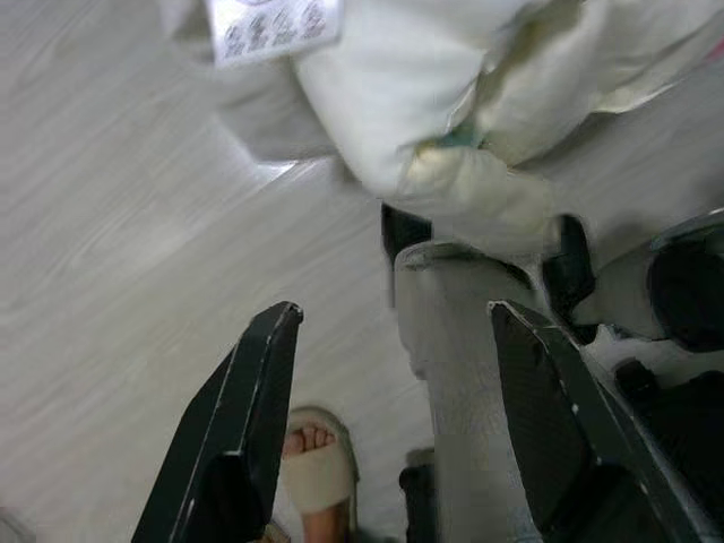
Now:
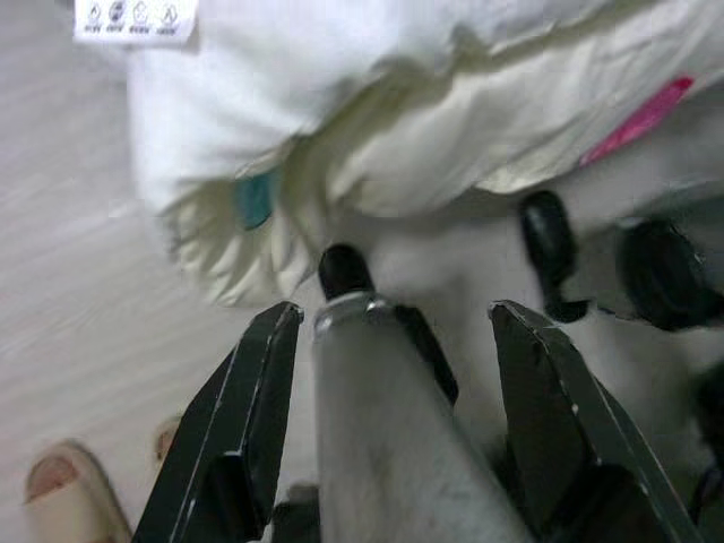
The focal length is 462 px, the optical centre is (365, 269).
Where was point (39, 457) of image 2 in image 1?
hidden
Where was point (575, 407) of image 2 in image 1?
on the gripper
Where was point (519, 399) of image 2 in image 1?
on the gripper
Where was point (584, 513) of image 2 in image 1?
on the gripper
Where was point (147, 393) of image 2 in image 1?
hidden
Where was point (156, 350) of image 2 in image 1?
hidden
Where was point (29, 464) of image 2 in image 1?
hidden
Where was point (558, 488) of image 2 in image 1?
on the gripper
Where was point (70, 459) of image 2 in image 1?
hidden
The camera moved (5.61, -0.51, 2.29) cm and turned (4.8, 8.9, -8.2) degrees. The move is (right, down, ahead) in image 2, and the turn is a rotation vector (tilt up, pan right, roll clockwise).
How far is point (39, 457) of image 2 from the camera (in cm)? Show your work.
Match in image 1: hidden, so can't triangulate
Estimated depth ≈ 60.5 cm
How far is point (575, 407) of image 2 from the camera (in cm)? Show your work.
Match in image 1: it moves with the camera, so can't triangulate
Estimated depth ≈ 7.5 cm
